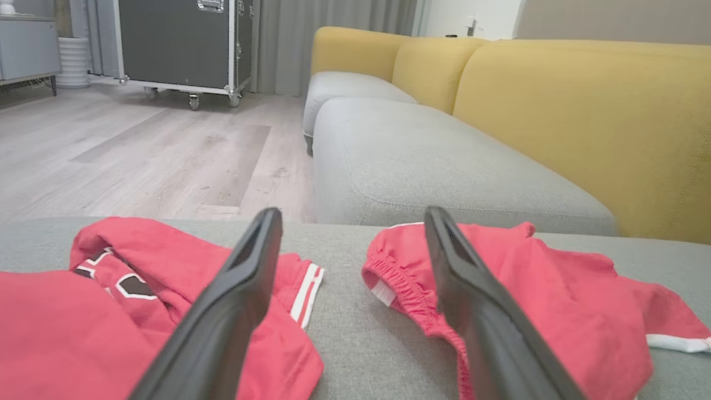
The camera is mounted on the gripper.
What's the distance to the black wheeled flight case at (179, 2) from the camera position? 216.4 centimeters
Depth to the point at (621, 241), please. 51.7 centimeters
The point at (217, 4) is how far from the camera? 220.0 centimeters
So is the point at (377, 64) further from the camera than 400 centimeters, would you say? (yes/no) no
